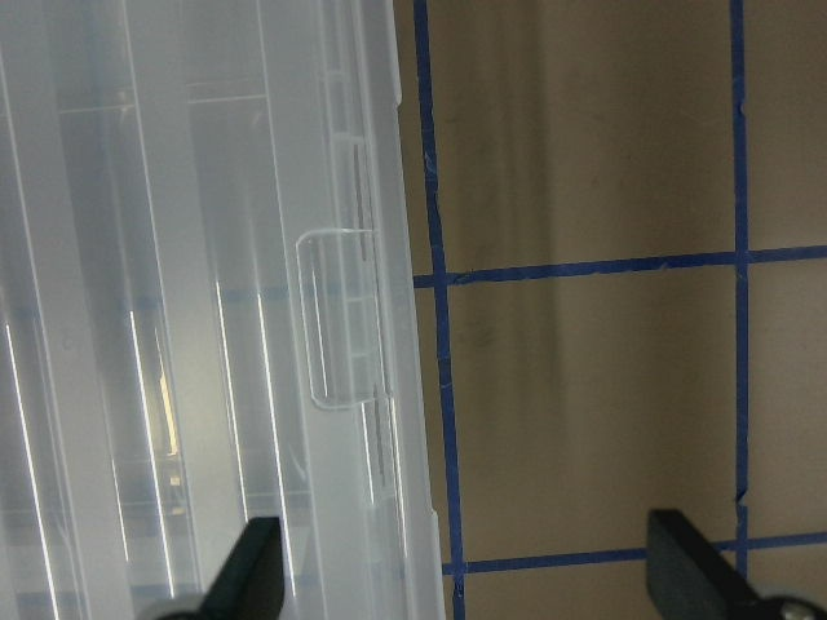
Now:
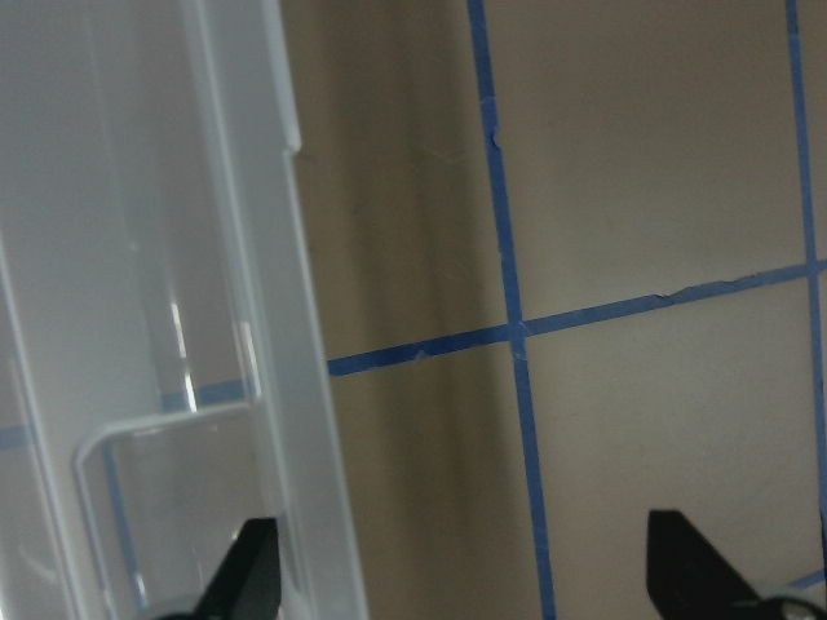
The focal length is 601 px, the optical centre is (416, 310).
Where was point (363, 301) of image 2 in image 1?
[626, 222]
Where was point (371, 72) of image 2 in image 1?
[652, 58]
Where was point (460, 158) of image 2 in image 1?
[712, 122]
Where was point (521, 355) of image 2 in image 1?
[743, 277]
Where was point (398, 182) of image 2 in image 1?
[662, 138]
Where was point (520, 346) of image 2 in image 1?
[743, 270]
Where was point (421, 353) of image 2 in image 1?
[665, 264]
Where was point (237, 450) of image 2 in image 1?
[528, 315]
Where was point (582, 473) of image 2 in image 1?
[783, 378]
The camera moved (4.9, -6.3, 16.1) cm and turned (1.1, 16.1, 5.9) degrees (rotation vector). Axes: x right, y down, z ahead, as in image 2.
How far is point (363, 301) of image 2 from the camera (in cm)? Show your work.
In image 1: (626, 222)
Lens distortion: small
Corrected for the turn = (626, 222) rotated by (-1.1, -16.1, -5.9) degrees = (440, 227)
Disparity in x = 440 - 363 = 77 px
Pixels from centre = 440 - 416 = 24 px
Depth = (focal length * move right - pixels from centre * move ahead) / disparity = (601 * 4.9 - 24 * 16.1) / 77 = (2944.9 - 386.4) / 77 = 2558.5 / 77 = 33.2 cm
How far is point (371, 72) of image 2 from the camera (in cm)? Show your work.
In image 1: (652, 58)
Lens distortion: small
Corrected for the turn = (652, 58) rotated by (-1.1, -16.1, -5.9) degrees = (447, 73)
Disparity in x = 447 - 371 = 76 px
Pixels from centre = 447 - 416 = 31 px
Depth = (focal length * move right - pixels from centre * move ahead) / disparity = (601 * 4.9 - 31 * 16.1) / 76 = (2944.9 - 499.1) / 76 = 2445.8 / 76 = 32.2 cm
